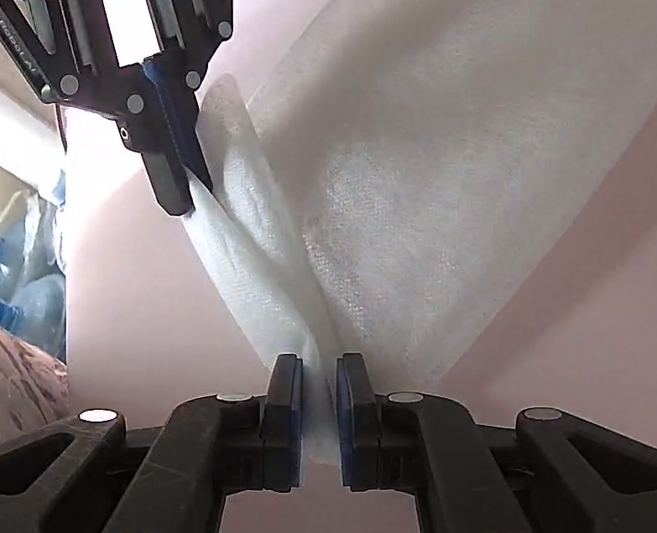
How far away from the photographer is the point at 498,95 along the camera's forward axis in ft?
0.65

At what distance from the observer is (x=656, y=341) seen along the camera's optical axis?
0.14 metres

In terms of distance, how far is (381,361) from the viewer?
0.18 m

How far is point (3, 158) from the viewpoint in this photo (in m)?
1.13

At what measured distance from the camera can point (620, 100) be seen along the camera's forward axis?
169 mm

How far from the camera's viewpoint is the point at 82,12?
0.711 feet

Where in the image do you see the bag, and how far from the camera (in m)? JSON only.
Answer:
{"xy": [460, 97], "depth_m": 0.206}

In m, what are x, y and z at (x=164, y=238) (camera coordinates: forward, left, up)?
(0.266, 0.071, 0.012)

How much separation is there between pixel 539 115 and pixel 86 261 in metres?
0.23

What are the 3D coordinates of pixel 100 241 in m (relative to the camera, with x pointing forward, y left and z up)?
(0.299, 0.114, 0.011)

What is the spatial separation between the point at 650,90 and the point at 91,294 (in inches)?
9.79

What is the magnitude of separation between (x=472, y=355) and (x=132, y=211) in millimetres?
193

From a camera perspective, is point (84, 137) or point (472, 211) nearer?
point (472, 211)

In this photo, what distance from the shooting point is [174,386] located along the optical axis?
22.2 centimetres

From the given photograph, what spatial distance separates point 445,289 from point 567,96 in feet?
0.24

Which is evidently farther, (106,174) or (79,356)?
(106,174)

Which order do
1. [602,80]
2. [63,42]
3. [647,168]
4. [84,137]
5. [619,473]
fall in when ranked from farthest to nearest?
[84,137], [63,42], [602,80], [647,168], [619,473]

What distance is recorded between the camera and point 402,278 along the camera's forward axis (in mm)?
188
